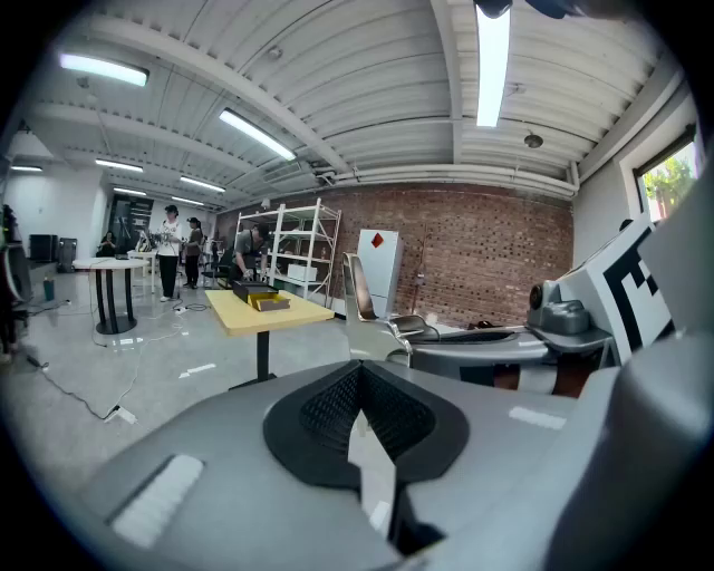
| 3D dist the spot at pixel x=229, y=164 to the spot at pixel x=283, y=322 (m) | 8.30 |
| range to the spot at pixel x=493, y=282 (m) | 4.41 |
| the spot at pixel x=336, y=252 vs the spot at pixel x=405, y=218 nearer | spot at pixel x=405, y=218 |
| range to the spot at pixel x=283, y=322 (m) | 1.54 |
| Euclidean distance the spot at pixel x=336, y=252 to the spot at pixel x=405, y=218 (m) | 3.08 |
